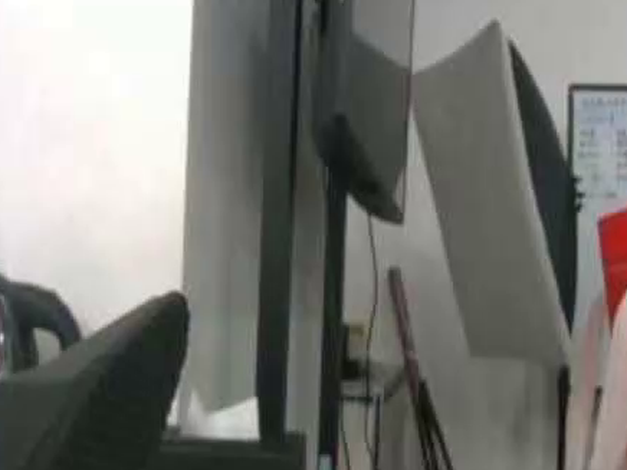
distance the surface at [432, 170] to the surface at [278, 154] - 1.05 metres
the surface at [184, 164] → the surface at [66, 237] length - 0.18 metres
the surface at [381, 371] to the surface at [354, 460] straight line - 0.45 metres
the surface at [184, 164] range from camera - 0.98 metres
